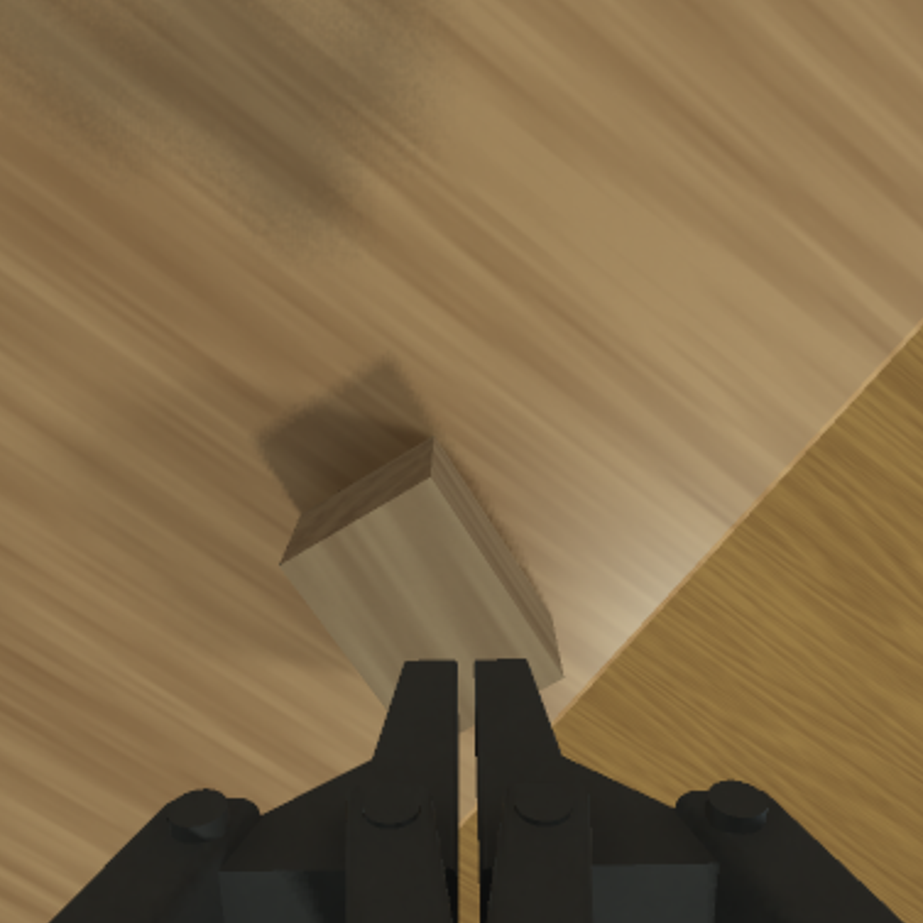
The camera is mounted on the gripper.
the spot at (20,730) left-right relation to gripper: Left
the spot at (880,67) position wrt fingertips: 6.6 cm to the right, then 7.0 cm up, then 7.1 cm forward
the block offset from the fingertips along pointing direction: 4.9 cm
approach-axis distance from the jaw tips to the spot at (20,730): 7.2 cm
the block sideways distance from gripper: 0.7 cm to the left
